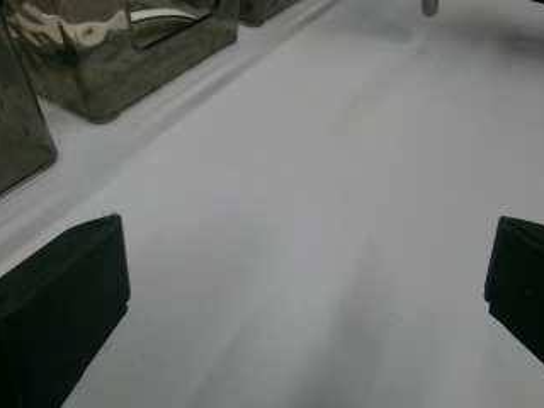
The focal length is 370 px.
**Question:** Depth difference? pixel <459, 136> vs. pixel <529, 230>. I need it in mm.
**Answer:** 168 mm

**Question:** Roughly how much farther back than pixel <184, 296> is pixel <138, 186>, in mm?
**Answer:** 38 mm

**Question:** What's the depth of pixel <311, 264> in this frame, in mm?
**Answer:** 164 mm

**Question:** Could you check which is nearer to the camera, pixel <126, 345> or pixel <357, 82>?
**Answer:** pixel <126, 345>

